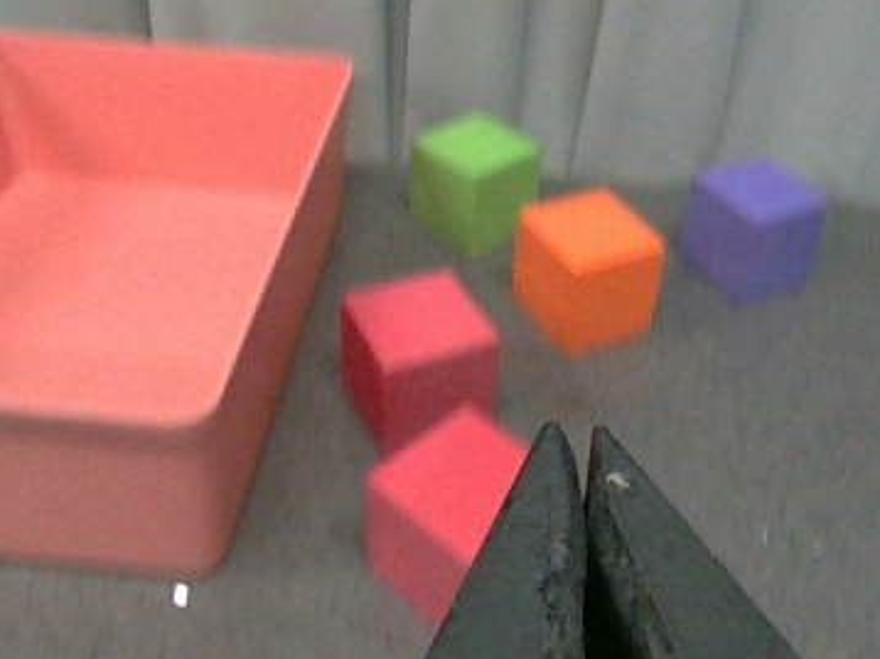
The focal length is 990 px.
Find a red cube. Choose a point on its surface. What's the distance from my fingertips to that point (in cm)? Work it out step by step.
Where the fingertips would meet: at (570, 446), depth ≈ 10.2 cm
Red cube: at (451, 502), depth ≈ 37.6 cm
Ahead = object depth − fingertip depth = 37.6 − 10.2 = 27.4 cm
Right of the fingertips ≈ -1.8 cm
Down from the fingertips ≈ 7.2 cm
Total distance = √(ahead² + right² + down²) = √(27.4² + (-1.8)² + 7.2²) = 28.4 cm
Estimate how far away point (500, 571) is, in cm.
7.5
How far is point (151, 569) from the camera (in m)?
0.403
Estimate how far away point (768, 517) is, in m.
0.455
